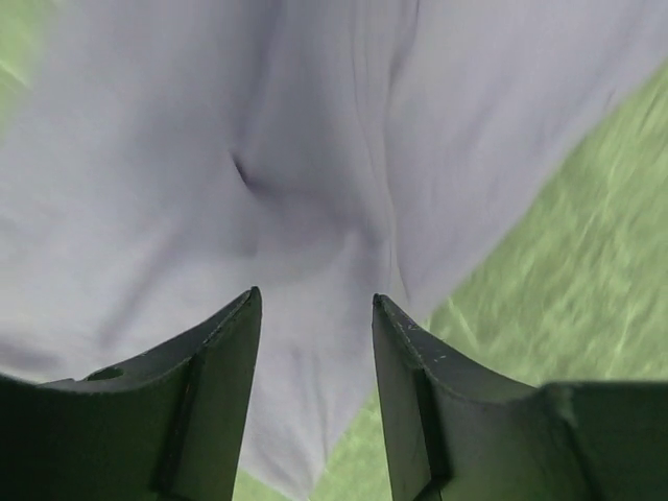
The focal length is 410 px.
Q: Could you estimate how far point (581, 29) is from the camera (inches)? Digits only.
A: 7.2
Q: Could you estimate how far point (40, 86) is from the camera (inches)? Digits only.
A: 6.1
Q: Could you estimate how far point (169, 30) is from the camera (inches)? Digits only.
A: 6.1
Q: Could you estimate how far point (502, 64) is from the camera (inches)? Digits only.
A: 7.2
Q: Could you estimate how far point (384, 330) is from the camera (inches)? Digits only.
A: 4.6
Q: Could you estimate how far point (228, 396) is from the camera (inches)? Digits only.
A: 4.1
